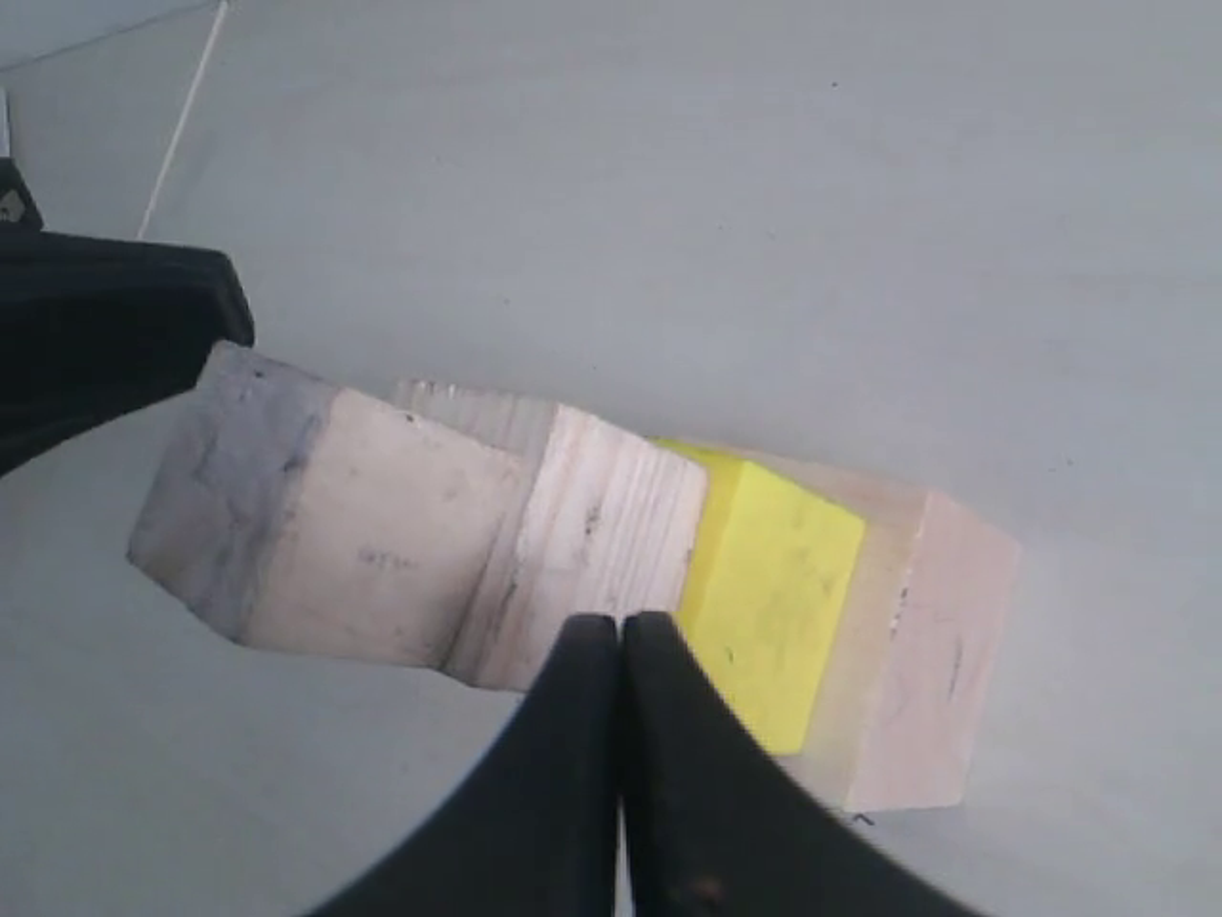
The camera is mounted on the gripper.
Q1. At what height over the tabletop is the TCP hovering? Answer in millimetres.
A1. 199 mm

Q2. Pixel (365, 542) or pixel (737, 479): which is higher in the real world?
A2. Pixel (365, 542)

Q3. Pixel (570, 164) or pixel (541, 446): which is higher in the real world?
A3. Pixel (541, 446)

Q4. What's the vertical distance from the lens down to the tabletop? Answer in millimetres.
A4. 298 mm

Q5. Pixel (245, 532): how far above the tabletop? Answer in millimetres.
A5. 225 mm

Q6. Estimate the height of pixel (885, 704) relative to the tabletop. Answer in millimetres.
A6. 72 mm

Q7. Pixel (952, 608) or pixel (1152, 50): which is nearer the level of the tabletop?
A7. Pixel (1152, 50)

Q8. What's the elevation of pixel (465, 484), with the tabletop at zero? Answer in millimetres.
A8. 196 mm

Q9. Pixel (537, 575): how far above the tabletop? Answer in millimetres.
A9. 179 mm

